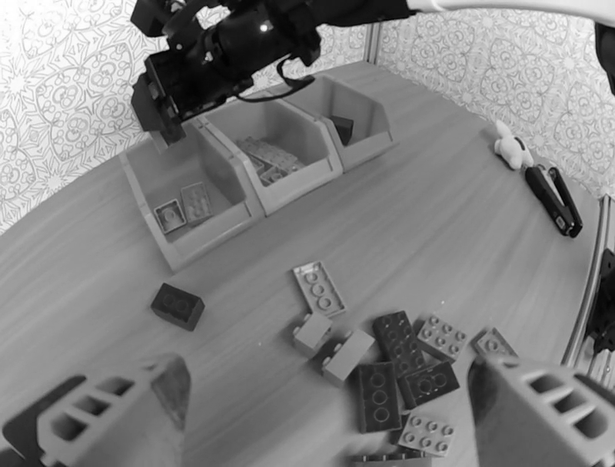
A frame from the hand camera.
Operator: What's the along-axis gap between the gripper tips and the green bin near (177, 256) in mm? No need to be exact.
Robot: It's 196 millimeters.
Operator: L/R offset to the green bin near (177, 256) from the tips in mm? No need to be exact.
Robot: 148 millimeters to the left, roughly.
